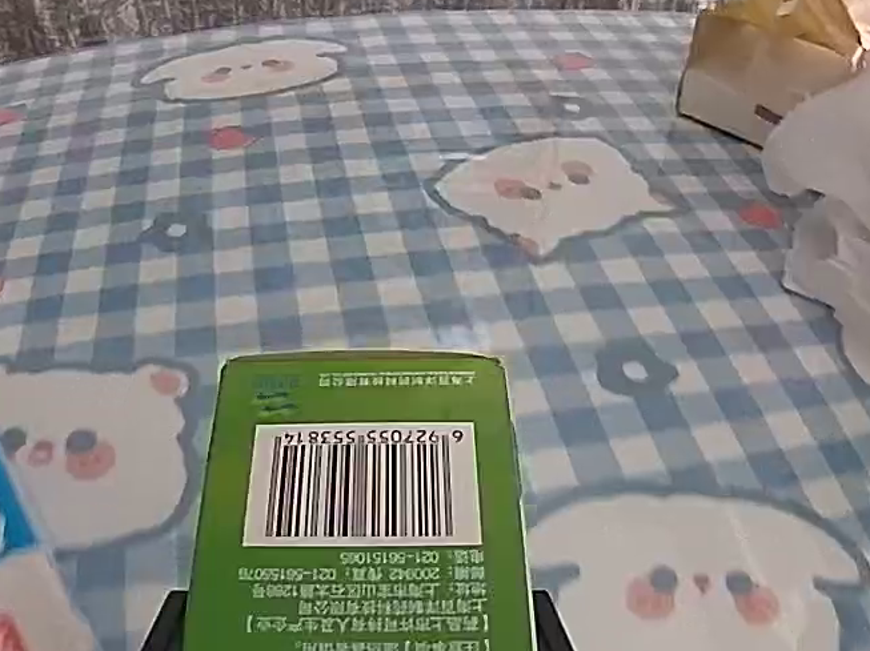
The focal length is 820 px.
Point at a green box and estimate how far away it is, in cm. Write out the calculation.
Pixel: (360, 573)
Endpoints: (185, 613), (532, 613)
Size in the image = 532 − 185 = 347 px
Actual size ≈ 4.6 cm
Distance from the camera = focal length × actual size / size in the image = 820 × 4.6 / 347 = 10.9 cm
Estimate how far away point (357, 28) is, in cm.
47.1
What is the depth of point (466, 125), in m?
0.387
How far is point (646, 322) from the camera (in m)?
0.290
